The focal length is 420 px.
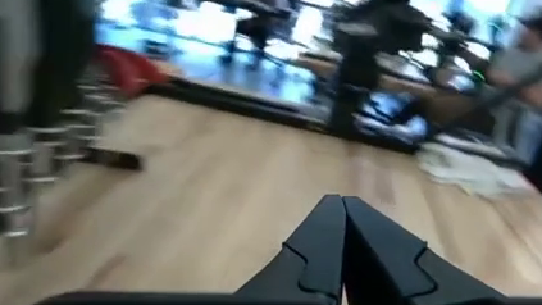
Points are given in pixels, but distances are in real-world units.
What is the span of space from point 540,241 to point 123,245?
0.463 meters

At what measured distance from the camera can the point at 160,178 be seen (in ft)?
1.521

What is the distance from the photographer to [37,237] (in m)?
0.348

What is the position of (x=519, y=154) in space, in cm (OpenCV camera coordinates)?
(45.3, 0.4, 71.8)

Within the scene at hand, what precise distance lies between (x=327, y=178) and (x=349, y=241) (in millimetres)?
452

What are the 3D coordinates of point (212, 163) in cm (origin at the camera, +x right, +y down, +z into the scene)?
(-7.0, 1.3, 51.6)

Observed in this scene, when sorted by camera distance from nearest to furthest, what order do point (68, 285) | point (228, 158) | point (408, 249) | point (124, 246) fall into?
1. point (408, 249)
2. point (68, 285)
3. point (124, 246)
4. point (228, 158)

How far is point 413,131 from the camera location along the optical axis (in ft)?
2.339

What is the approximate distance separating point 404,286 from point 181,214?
1.205 feet

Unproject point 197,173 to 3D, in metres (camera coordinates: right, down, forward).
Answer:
(-0.082, 0.024, 0.486)

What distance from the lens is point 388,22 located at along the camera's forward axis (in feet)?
1.887

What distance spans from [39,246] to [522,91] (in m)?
0.726

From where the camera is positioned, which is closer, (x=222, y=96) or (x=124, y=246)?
(x=124, y=246)

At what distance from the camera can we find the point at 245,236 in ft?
1.292

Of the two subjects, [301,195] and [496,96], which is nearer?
[301,195]

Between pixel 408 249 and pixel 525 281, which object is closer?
pixel 408 249

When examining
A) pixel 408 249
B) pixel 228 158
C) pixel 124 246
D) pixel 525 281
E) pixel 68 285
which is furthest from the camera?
pixel 228 158

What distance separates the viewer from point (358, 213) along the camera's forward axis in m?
0.091

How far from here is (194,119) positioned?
633 mm

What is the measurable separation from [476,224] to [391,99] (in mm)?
302

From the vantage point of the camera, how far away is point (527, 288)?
0.388m

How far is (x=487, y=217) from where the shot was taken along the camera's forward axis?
0.511 m

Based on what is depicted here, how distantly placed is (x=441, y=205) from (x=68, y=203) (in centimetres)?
42.4
